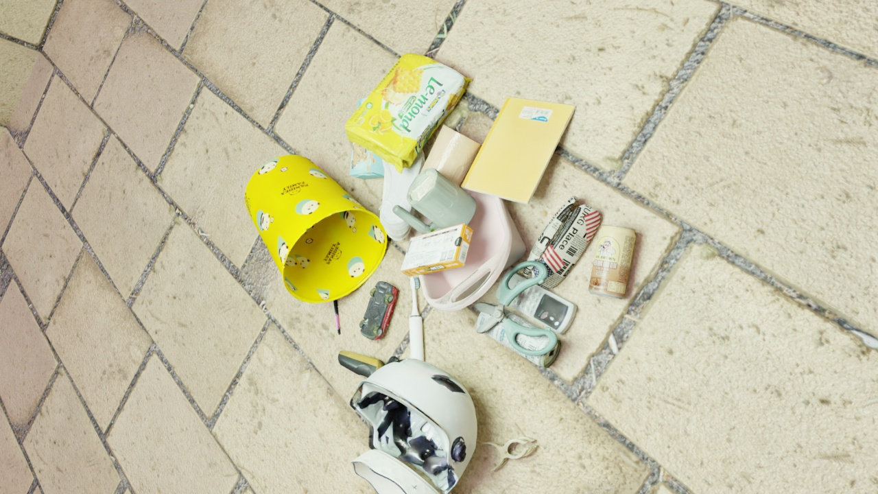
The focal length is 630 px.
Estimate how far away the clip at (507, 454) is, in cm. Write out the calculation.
Edge pixels: (492, 471), (537, 440)
Physical size parallel to the image plane ≈ 9.5 cm
Size in pixels = √((537 − 492)² + (471 − 440)²) = 55 px
Distance from the camera = focal length × physical size ÷ size in pixels = 630 × 9.5 ÷ 55 = 108.8 cm
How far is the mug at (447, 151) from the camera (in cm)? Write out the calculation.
Edge pixels: (446, 126), (423, 172)
Physical size parallel to the image plane ≈ 10.0 cm
Size in pixels = √((446 − 423)² + (172 − 126)²) = 51 px
Distance from the camera = focal length × physical size ÷ size in pixels = 630 × 10.0 ÷ 51 = 123.5 cm
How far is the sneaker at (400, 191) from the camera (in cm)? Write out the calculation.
Edge pixels: (423, 152), (394, 241)
Physical size parallel to the image plane ≈ 18.9 cm
Size in pixels = √((423 − 394)² + (241 − 152)²) = 94 px
Distance from the camera = focal length × physical size ÷ size in pixels = 630 × 18.9 ÷ 94 = 126.7 cm
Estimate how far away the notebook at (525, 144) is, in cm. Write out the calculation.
Edge pixels: (542, 100), (494, 195)
Physical size parallel to the image plane ≈ 19.3 cm
Size in pixels = √((542 − 494)² + (195 − 100)²) = 106 px
Distance from the camera = focal length × physical size ÷ size in pixels = 630 × 19.3 ÷ 106 = 114.7 cm
